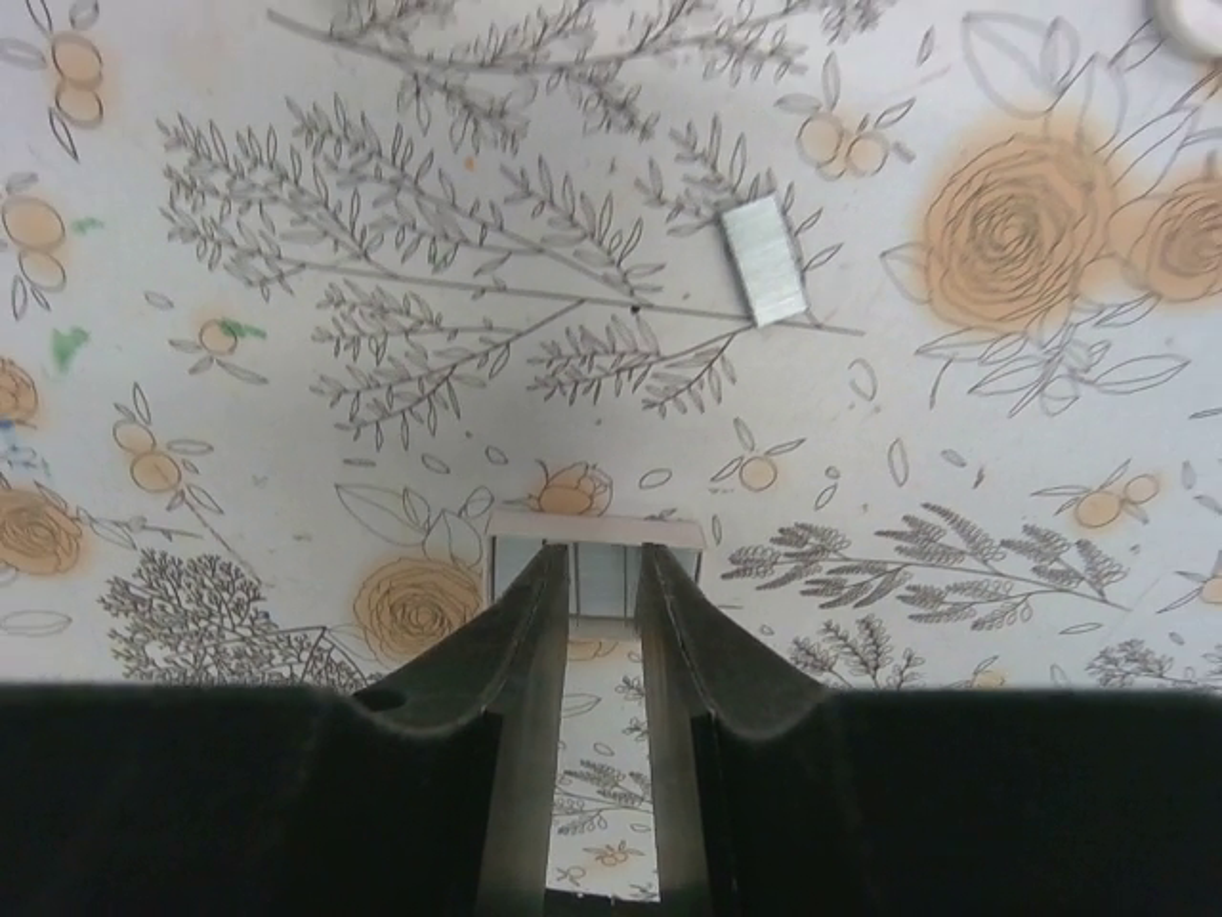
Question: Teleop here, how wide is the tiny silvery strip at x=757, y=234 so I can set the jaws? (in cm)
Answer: 1

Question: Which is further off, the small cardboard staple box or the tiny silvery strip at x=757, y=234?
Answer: small cardboard staple box

